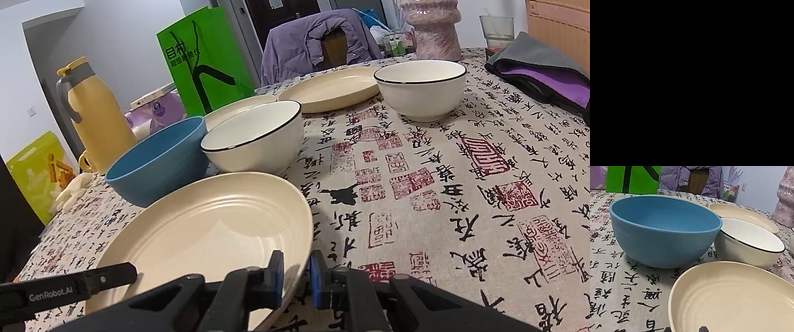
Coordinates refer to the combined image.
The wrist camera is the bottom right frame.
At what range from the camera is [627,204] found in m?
0.28

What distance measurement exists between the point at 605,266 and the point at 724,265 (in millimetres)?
156

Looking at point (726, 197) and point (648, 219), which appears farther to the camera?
point (726, 197)

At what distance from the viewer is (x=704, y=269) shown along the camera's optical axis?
8.83 inches

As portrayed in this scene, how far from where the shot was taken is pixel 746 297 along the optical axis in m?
0.23

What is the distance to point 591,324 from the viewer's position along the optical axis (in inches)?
6.25

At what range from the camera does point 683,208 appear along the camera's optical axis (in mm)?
324

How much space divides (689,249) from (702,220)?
99 mm

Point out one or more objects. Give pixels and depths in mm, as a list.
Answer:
- black-rimmed white bowl (748, 246): 247 mm
- blue bowl (664, 234): 198 mm

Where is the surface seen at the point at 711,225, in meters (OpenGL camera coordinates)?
(0.028, 0.035, -0.283)

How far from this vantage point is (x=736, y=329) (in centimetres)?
18.3

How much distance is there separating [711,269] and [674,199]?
153 mm

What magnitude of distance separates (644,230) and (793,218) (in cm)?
66.4

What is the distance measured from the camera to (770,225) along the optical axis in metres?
0.54

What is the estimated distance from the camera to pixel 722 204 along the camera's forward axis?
1.930 ft

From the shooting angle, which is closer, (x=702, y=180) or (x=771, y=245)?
(x=771, y=245)

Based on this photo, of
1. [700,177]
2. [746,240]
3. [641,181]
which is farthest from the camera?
[700,177]

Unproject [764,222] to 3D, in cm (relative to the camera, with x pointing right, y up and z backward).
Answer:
(21.8, 8.7, -56.5)
